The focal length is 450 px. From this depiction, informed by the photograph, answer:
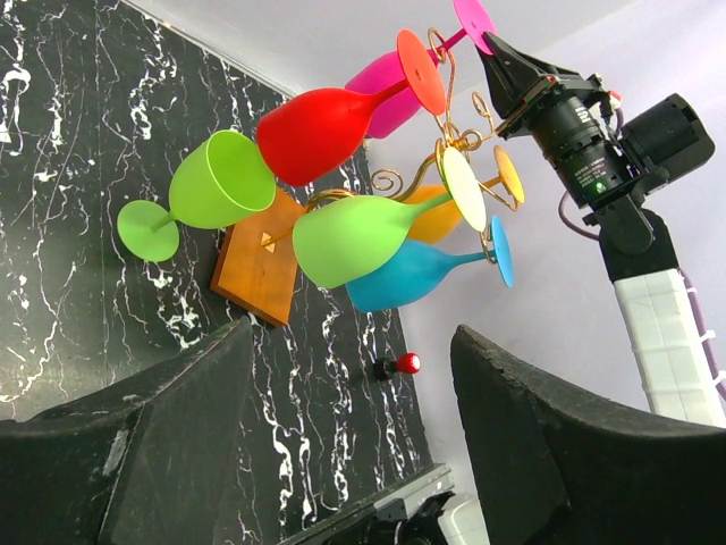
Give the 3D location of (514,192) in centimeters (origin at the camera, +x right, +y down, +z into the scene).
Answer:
(18.4, -9.5, 51.1)

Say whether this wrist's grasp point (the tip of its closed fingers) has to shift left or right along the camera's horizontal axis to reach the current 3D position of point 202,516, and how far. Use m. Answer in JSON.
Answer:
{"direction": "left", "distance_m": 0.034}

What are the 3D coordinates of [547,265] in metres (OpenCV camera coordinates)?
(0.346, -0.019, 0.795)

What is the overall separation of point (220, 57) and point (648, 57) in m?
0.716

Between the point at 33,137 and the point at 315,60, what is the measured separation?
512 millimetres

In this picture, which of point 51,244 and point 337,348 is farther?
point 337,348

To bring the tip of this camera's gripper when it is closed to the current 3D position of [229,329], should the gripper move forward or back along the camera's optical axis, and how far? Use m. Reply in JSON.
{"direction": "back", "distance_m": 0.018}

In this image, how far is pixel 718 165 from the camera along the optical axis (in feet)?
2.152

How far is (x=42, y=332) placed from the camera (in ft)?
1.286

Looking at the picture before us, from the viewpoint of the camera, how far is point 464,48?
840 millimetres

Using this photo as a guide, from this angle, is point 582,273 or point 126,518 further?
point 582,273

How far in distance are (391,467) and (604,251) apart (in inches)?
19.69

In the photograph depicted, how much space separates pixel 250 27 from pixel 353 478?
0.719 meters

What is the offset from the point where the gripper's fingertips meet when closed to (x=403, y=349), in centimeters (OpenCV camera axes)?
(9.9, 12.8, 74.2)

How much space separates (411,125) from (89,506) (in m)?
1.049

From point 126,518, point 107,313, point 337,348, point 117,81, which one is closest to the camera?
point 126,518

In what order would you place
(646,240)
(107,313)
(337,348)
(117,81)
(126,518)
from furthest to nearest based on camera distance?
(337,348)
(117,81)
(107,313)
(646,240)
(126,518)

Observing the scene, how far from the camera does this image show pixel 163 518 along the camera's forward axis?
83 mm

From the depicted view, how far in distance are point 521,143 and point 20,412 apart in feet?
2.791

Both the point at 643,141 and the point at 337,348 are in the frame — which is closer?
the point at 643,141

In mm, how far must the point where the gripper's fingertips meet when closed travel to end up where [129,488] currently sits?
87

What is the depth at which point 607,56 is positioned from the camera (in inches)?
30.99

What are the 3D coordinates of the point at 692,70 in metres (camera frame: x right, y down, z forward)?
(0.543, -0.328, 0.705)

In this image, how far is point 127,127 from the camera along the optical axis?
20.77 inches

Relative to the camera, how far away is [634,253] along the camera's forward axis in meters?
0.410

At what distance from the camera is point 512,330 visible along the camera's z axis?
2.696 ft

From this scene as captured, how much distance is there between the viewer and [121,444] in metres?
0.068
